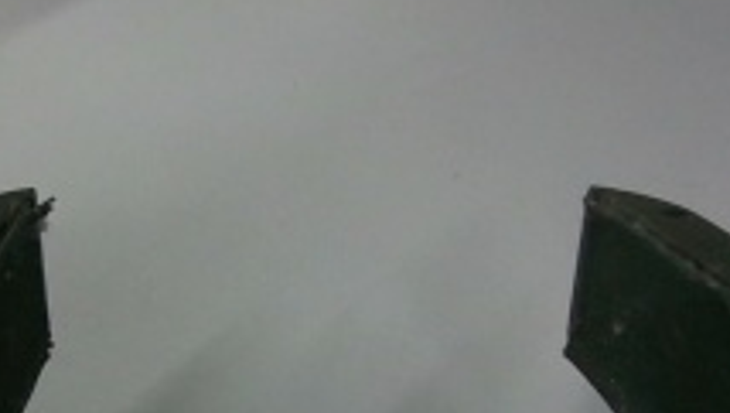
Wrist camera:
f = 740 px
Q: Range to the spot at pixel (428,220)? Report lengths in millimetres.
A: 153
Q: How far is the spot at pixel (155,46) from me, looking through this camera? Report lengths in millimetres.
A: 174
Q: Is the gap between the camera and the spot at pixel (117,196) smaller than 200 millimeters?
A: Yes.
Q: How far is the spot at pixel (56,261) from where the picture was taken? Report lengths in millimetres.
A: 136
